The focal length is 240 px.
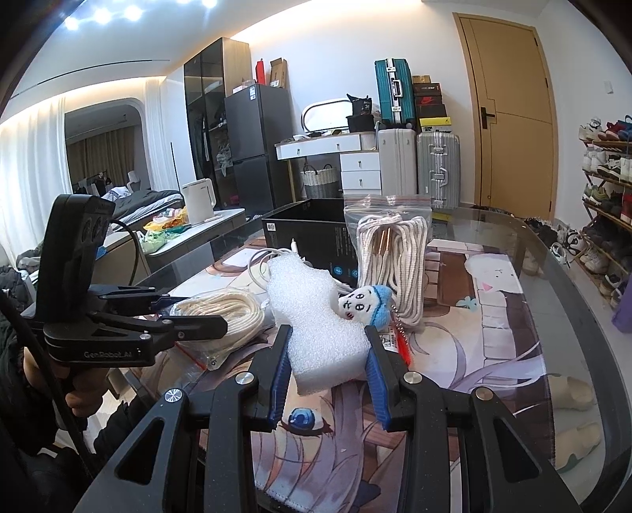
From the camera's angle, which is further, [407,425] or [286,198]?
[286,198]

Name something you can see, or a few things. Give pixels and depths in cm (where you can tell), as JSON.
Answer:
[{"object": "dark fridge", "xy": [252, 145], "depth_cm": 214.8}, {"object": "white dresser", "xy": [343, 157], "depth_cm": 191.5}, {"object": "tan door", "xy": [509, 118]}, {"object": "oval mirror", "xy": [325, 115]}]

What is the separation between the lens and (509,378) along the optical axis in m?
0.133

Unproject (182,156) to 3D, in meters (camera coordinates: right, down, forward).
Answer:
(-2.049, -1.659, 2.669)

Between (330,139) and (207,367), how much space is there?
2.090 metres

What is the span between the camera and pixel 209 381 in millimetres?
164

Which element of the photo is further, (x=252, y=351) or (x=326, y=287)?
(x=252, y=351)

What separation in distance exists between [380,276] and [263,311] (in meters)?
0.107

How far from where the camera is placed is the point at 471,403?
0.063 m

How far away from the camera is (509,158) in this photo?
5.258 ft

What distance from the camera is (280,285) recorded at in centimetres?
14.4

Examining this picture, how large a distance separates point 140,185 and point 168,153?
1082 millimetres

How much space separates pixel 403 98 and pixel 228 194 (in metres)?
2.257

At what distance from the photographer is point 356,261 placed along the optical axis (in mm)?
254

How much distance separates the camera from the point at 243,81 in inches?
80.21

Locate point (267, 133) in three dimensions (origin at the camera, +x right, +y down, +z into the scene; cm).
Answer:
(-60.5, -139.5, 207.8)

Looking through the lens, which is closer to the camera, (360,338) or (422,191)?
(360,338)

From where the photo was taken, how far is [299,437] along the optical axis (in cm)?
12.4
